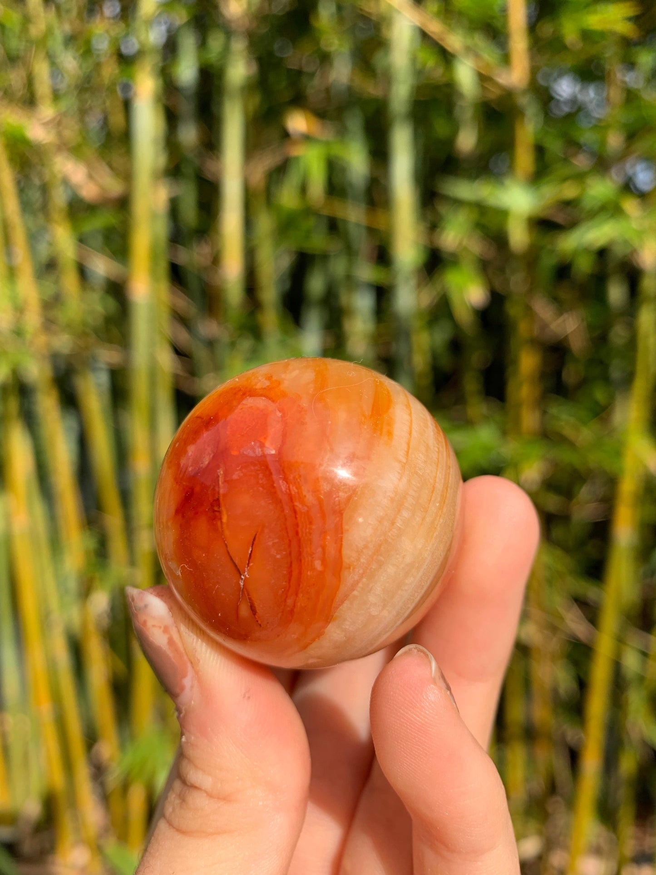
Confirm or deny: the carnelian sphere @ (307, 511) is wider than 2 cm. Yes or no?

yes

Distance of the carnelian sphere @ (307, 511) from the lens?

14 cm

